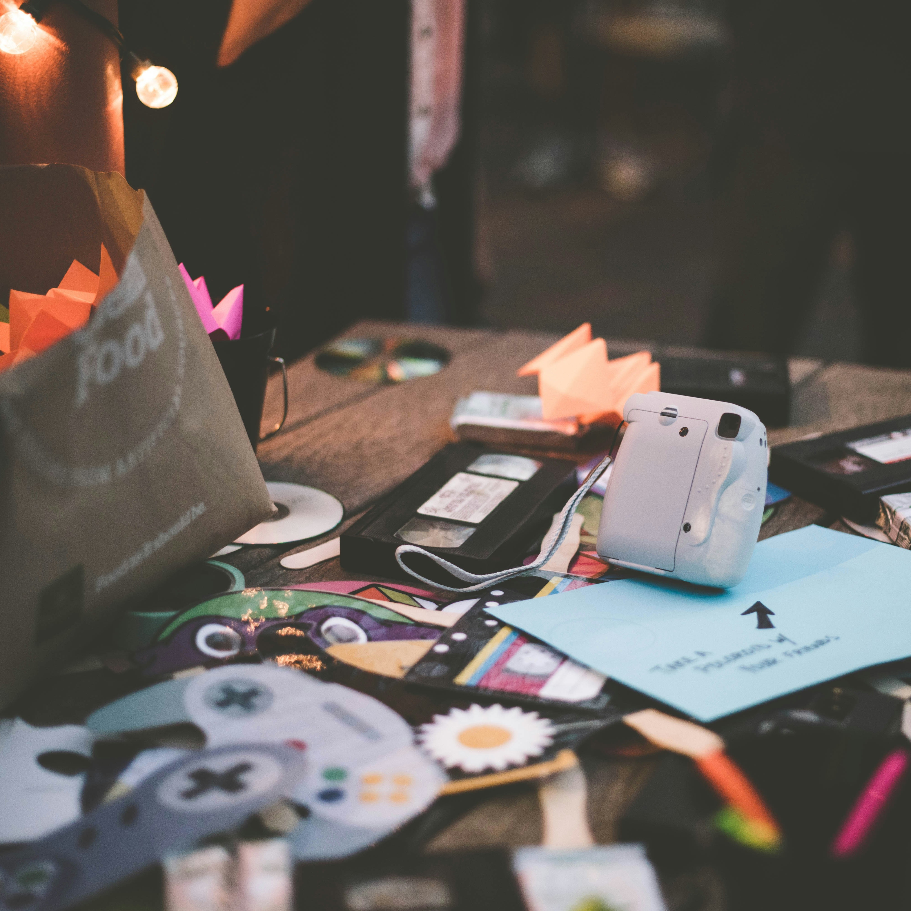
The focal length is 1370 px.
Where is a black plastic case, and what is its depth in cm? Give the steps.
Pixel: (488, 534)
Endpoints: (341, 548), (574, 488)
Span in the image = √((574 - 341)² + (548 - 488)²) = 241 px
True span ≈ 17.0 cm
Distance from the camera = focal length × true span / span in the image = 1370 × 17.0 / 241 = 96.6 cm
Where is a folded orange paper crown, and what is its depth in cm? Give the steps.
Pixel: (589, 379)
Endpoints: (518, 373), (659, 381)
Span in the image = √((659 - 518)² + (381 - 373)²) = 141 px
True span ≈ 11.6 cm
Distance from the camera = focal length × true span / span in the image = 1370 × 11.6 / 141 = 112.7 cm
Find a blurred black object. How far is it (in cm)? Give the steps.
Pixel: (721, 376)
Endpoints: (610, 345), (789, 396)
Span in the image = √((789 - 610)² + (396 - 345)²) = 186 px
True span ≈ 16.4 cm
Distance from the camera = focal length × true span / span in the image = 1370 × 16.4 / 186 = 120.8 cm
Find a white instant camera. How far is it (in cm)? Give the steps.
Pixel: (685, 489)
Endpoints: (672, 577), (698, 398)
Span in the image = √((698 - 672)² + (577 - 398)²) = 181 px
True span ≈ 11.9 cm
Distance from the camera = focal length × true span / span in the image = 1370 × 11.9 / 181 = 90.1 cm
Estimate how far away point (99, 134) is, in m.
1.075
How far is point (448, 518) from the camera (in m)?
0.978
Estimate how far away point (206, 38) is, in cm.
117.6
